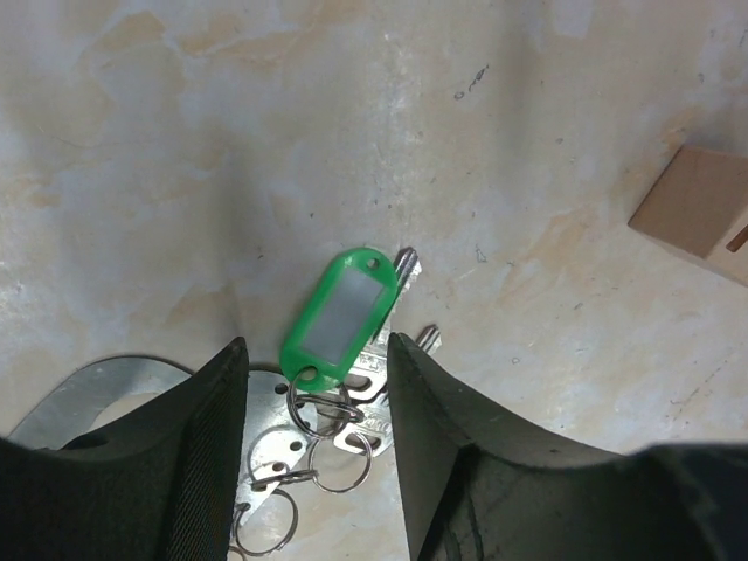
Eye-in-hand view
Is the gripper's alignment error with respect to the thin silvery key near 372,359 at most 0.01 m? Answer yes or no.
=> No
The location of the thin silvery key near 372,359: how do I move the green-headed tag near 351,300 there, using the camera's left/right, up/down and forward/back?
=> 0.008 m to the right, 0.020 m down, 0.013 m forward
